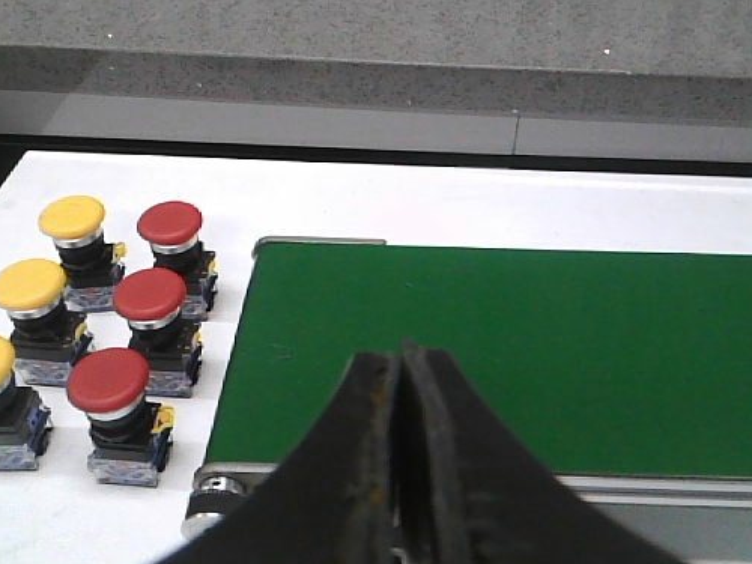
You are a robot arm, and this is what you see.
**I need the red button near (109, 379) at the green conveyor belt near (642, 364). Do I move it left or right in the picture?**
right

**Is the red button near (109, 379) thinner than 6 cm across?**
Yep

